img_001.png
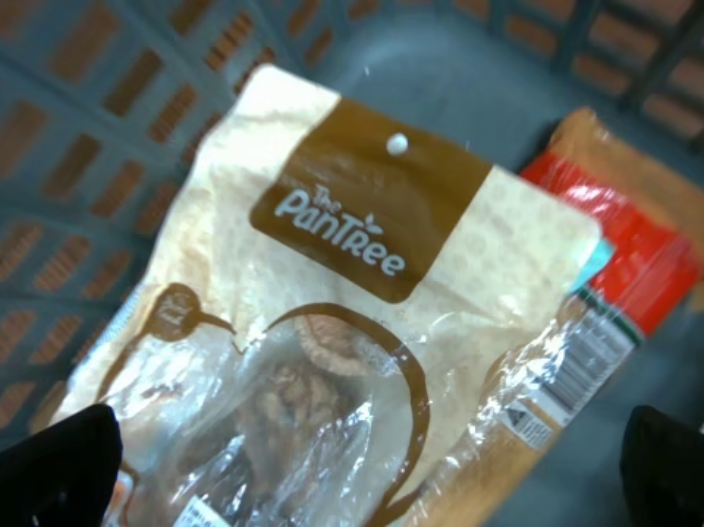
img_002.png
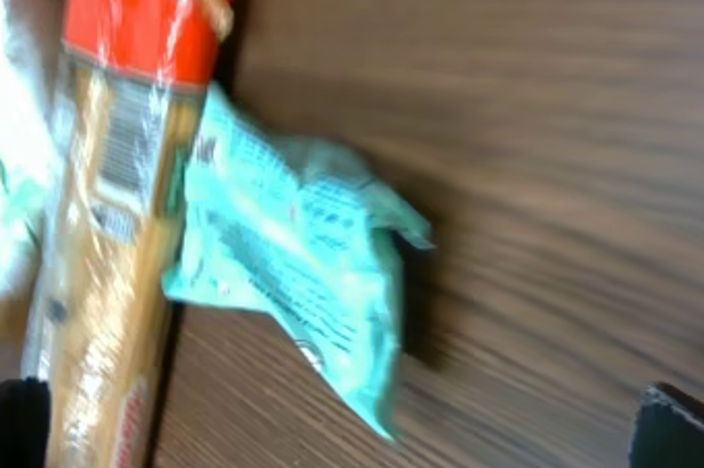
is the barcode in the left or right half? left
